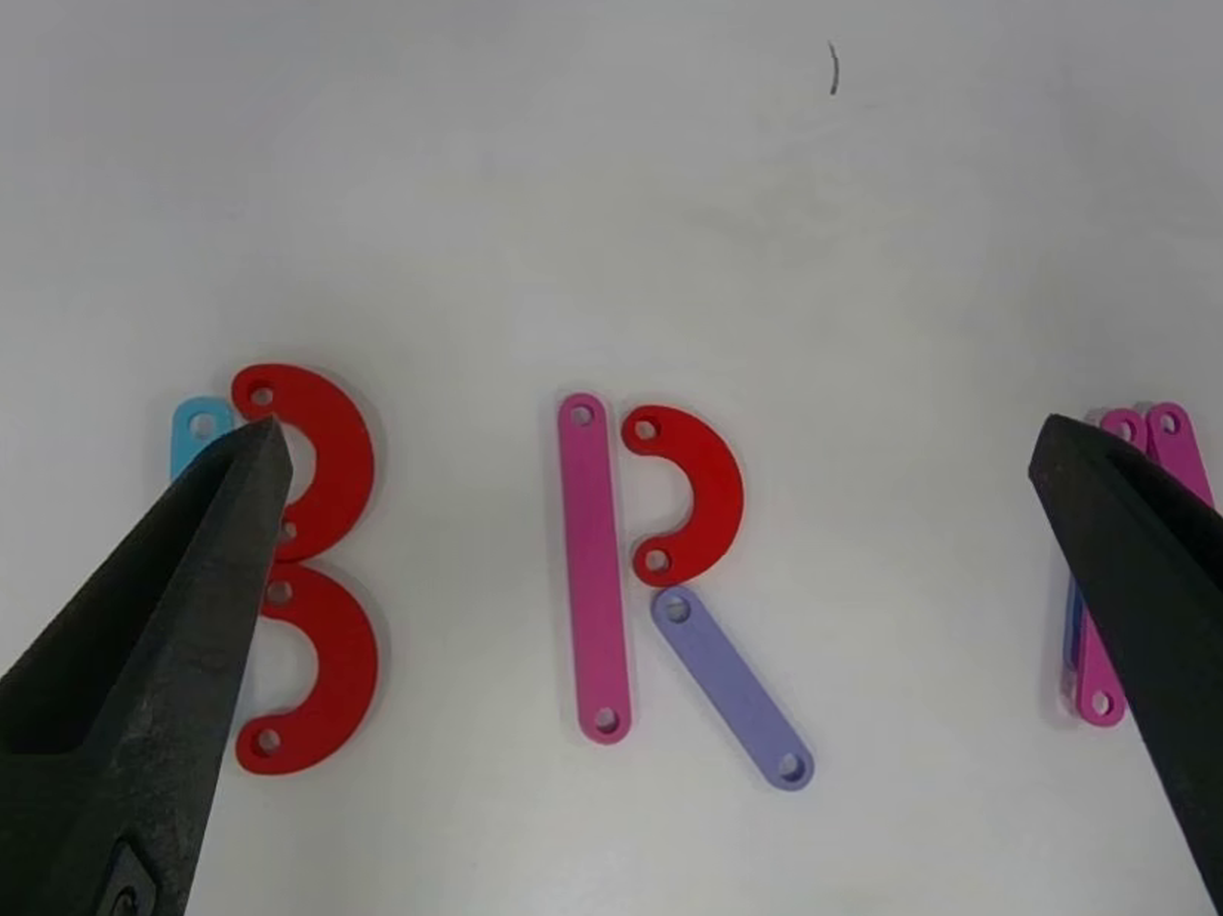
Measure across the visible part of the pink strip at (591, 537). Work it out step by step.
Actual span: about 13.0 cm
Opposite edges: (582, 393), (606, 743)
Apparent span = sqrt((606 - 582)^2 + (743 - 393)^2) = 351 px
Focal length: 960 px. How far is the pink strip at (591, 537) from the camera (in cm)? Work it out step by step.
Distance = focal length * actual span / apparent span = 960 * 13.0 / 351 = 35.6 cm
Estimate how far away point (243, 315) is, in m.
0.35
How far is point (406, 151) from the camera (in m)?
0.38
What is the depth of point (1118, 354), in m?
0.41
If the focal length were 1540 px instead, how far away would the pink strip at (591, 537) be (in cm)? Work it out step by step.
Distance = focal length * actual span / apparent span = 1540 * 13.0 / 351 = 57.0 cm
